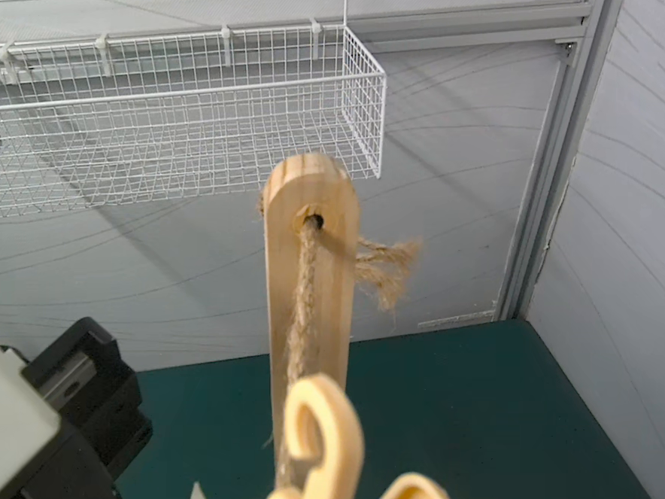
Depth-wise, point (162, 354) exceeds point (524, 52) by 106 millimetres.
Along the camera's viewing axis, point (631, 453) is 602 millimetres out.
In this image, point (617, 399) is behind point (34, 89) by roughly 151 millimetres.
